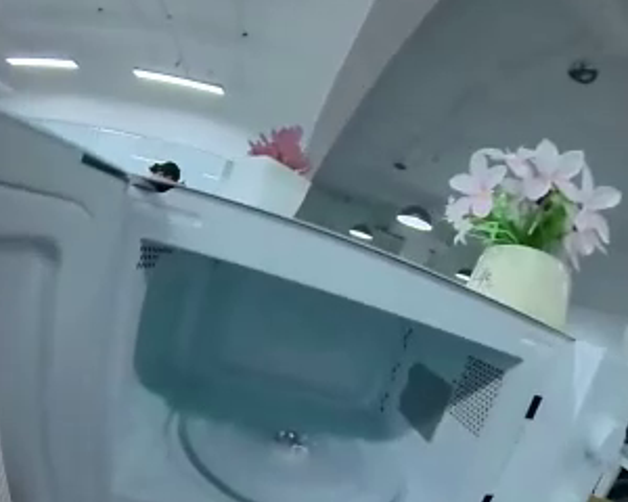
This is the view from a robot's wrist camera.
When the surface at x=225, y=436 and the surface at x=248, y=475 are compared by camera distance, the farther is the surface at x=225, y=436.
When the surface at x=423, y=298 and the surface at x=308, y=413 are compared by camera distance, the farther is the surface at x=308, y=413.
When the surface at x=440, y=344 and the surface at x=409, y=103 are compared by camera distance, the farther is the surface at x=409, y=103.
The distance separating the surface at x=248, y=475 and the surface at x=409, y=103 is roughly 3.11 m.
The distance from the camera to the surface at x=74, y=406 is 0.13 m.
